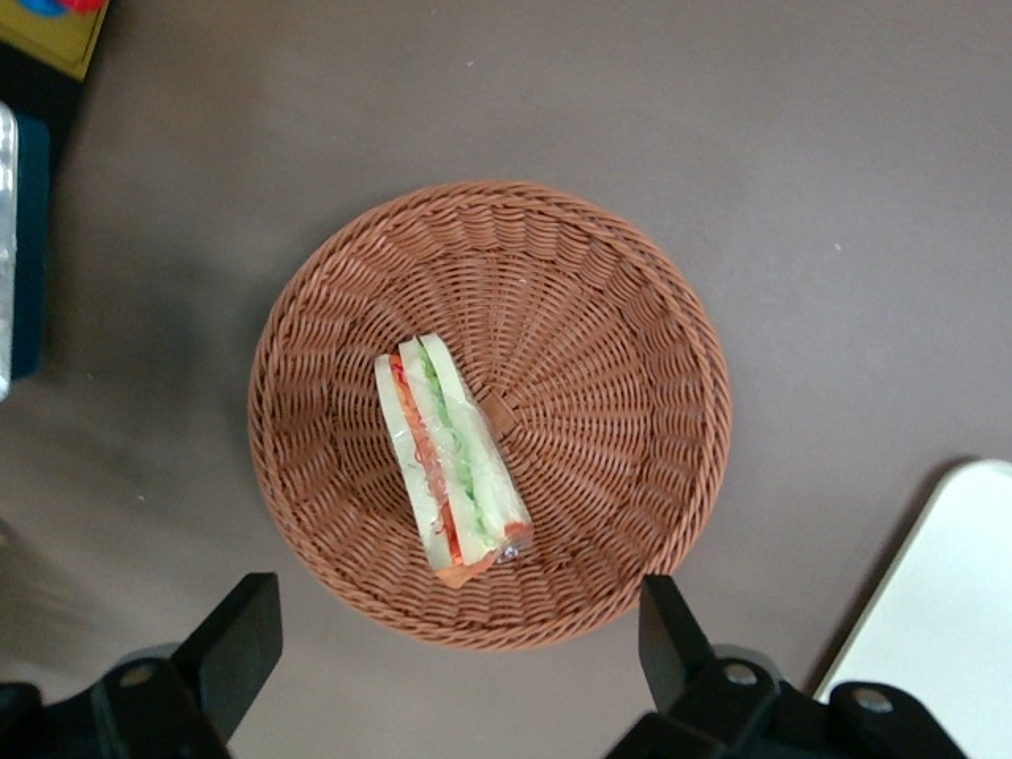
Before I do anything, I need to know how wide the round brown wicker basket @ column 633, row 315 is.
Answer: I'd put it at 11 inches.
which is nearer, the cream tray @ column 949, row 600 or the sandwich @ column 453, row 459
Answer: The sandwich, by the look of it.
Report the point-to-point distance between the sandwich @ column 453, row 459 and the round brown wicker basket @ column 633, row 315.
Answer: Looks like 6 inches.
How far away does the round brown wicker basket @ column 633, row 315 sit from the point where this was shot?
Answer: Maybe 15 inches.
